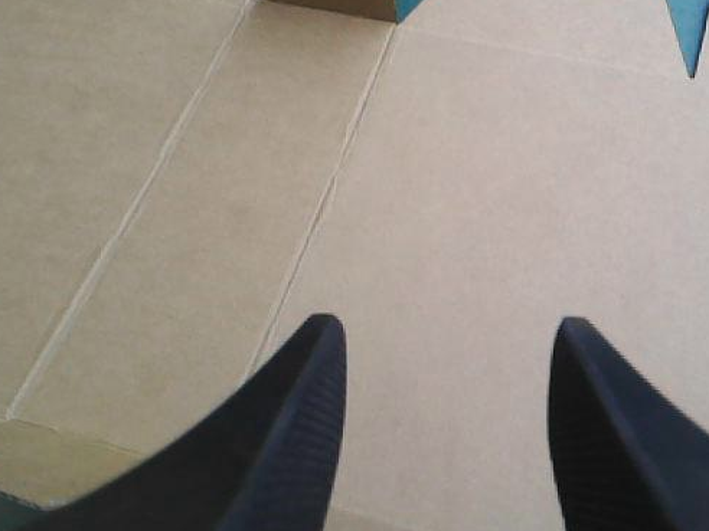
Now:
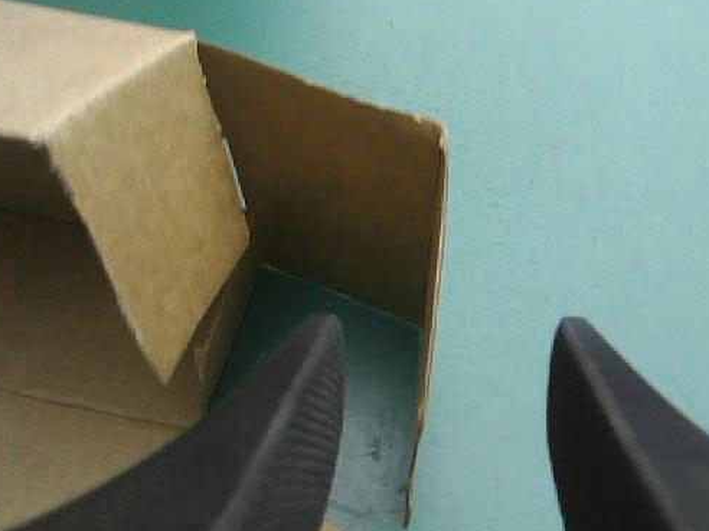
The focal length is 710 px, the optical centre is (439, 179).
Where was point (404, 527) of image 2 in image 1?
hidden
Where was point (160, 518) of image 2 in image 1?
on the gripper
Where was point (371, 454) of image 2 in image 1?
hidden
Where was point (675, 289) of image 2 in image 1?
out of view
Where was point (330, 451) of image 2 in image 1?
on the gripper
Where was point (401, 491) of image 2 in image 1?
hidden
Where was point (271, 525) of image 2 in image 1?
on the gripper
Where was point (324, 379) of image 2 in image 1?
on the gripper
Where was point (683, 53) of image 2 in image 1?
out of view
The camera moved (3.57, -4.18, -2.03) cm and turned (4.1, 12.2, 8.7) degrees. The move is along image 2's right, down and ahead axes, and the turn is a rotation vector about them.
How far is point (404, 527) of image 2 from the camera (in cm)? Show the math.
Match in image 1: hidden, so can't triangulate
Depth ≈ 34.7 cm
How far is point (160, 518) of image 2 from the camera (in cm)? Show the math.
Match in image 1: it moves with the camera, so can't triangulate
Depth ≈ 6.4 cm
